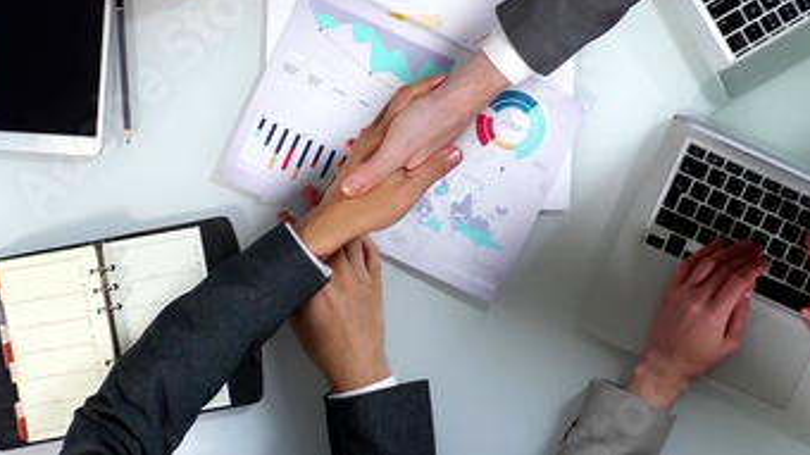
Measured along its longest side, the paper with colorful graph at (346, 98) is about 0.3 m.
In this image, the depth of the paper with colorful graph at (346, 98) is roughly 1.8 m.
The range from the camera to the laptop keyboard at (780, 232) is 1.8 m.
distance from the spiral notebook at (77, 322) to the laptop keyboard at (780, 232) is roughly 0.7 m
